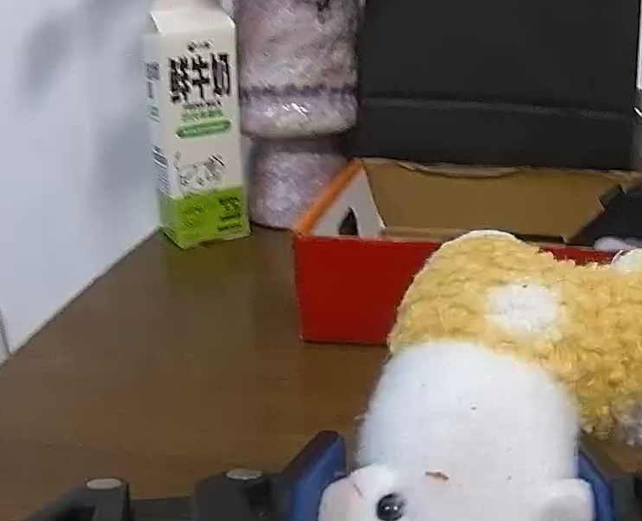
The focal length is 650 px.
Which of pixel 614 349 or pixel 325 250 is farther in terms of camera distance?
pixel 325 250

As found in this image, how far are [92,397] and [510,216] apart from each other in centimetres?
39.3

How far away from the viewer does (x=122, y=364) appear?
0.395 metres

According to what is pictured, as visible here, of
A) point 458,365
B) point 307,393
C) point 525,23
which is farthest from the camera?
point 525,23

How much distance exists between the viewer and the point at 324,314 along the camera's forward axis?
0.394 m

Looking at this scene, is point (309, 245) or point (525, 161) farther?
point (525, 161)

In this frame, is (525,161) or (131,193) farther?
(131,193)

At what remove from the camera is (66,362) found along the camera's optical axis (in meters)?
0.399

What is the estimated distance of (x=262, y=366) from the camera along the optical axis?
15.10 inches

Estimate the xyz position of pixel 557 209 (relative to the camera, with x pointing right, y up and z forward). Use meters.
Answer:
(0.213, 0.048, 0.556)

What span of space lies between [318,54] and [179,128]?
0.140 m

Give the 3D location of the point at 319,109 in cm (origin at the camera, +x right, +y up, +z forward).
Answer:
(-0.4, 13.8, 58.1)

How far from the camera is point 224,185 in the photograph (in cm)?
59.7

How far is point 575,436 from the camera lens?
128 mm

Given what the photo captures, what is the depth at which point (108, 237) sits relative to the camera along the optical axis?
2.643 ft

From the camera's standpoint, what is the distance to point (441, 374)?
136 mm

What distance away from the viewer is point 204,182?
0.586 metres

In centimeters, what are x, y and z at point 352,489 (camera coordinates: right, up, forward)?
(0.5, -4.4, 11.8)

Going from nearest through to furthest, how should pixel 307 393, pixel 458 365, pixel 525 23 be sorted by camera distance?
pixel 458 365
pixel 307 393
pixel 525 23

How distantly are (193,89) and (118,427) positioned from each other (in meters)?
0.330

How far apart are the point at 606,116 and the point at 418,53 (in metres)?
0.180

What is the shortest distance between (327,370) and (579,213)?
1.021ft

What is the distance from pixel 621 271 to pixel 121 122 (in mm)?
699
